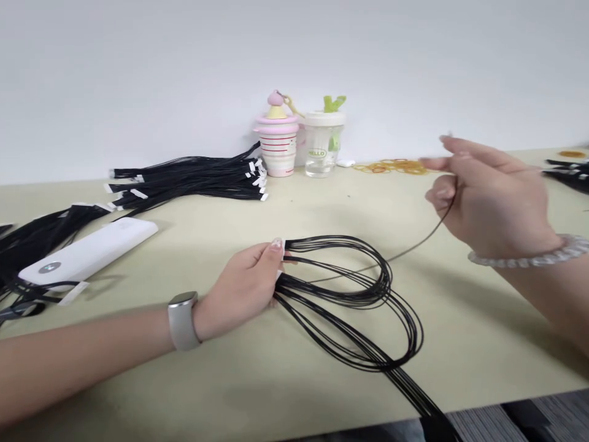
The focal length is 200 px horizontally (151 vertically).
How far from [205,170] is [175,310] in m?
0.430

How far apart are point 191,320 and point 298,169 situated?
0.502 meters

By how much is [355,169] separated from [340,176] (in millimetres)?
68

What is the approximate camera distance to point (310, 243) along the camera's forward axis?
227mm

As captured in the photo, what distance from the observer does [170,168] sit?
1.611 feet

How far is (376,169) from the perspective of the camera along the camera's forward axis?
0.563 m

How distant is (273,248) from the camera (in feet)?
0.675

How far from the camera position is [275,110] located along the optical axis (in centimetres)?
41.6

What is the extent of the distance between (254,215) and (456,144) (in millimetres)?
294

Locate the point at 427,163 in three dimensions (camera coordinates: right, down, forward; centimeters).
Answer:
(12.6, -7.3, 19.6)

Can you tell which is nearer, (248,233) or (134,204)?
(248,233)

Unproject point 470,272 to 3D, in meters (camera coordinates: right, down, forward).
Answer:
(0.222, 0.086, 0.266)

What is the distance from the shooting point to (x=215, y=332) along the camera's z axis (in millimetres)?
165

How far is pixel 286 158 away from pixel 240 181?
0.134 m

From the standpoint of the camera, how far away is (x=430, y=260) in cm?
27.8

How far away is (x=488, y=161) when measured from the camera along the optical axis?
0.177 m

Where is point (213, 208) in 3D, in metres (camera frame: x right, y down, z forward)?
(-0.160, -0.033, 0.388)

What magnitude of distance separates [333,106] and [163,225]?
1.497ft

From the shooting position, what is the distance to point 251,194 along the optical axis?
1.415 ft
